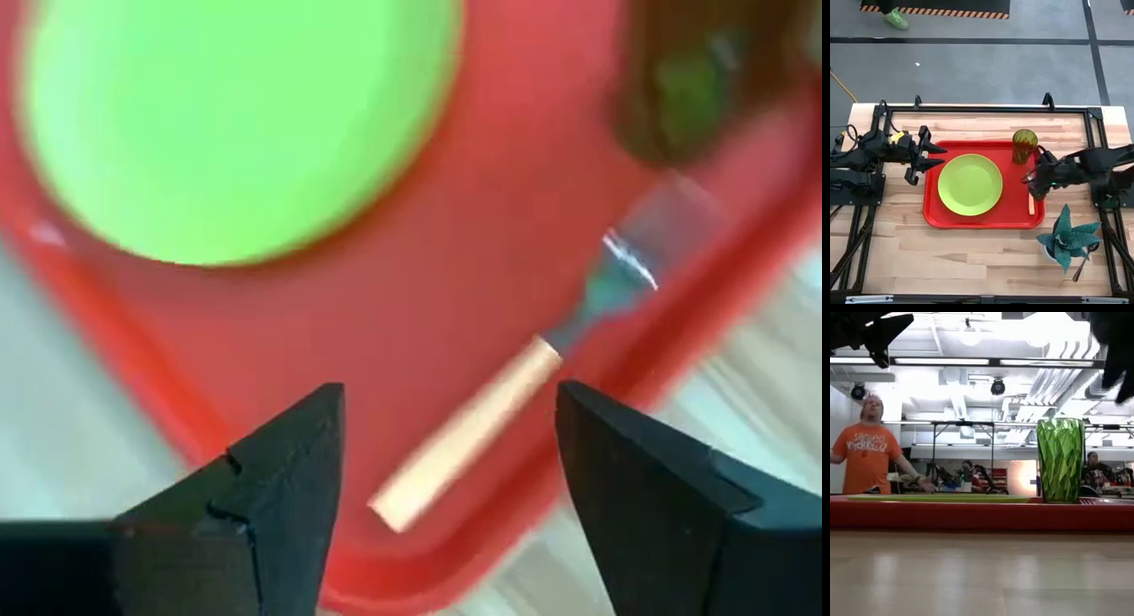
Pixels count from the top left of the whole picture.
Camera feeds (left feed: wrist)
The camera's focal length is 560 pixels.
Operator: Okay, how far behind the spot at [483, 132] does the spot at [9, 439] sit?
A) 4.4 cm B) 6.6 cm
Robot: A) 4.4 cm
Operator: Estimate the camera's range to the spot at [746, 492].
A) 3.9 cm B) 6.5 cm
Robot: B) 6.5 cm
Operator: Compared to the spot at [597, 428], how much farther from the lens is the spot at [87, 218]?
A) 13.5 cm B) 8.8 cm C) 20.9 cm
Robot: C) 20.9 cm
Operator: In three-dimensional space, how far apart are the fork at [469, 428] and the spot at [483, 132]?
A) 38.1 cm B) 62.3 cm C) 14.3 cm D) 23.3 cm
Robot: C) 14.3 cm
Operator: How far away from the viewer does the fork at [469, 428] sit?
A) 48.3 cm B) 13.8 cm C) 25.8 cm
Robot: C) 25.8 cm
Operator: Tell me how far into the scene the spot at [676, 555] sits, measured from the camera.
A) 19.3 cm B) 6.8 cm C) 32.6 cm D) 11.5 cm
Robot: B) 6.8 cm
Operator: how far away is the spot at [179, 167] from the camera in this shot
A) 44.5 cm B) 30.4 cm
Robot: B) 30.4 cm
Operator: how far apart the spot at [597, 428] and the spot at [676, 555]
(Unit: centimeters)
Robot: 2.3 cm
